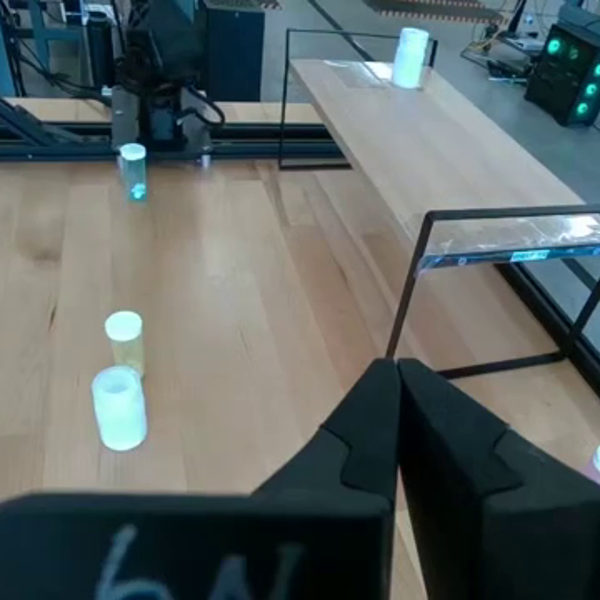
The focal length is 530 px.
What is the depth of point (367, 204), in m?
0.718
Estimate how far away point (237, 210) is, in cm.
65.9
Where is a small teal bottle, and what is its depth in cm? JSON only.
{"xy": [134, 152], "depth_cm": 60.9}
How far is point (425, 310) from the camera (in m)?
0.572
